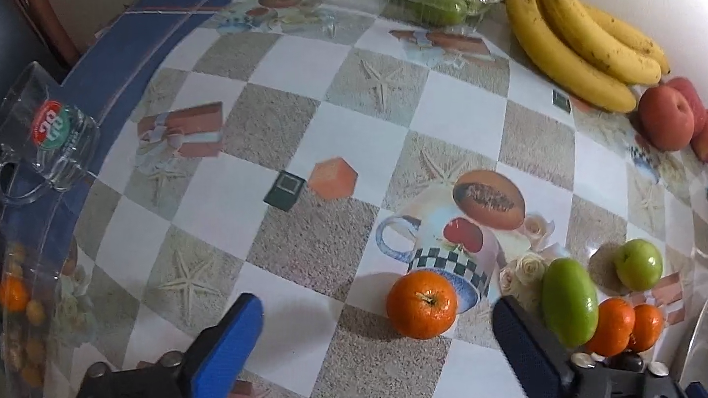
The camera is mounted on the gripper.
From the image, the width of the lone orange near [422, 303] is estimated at four centimetres.
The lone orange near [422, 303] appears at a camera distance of fourteen centimetres.
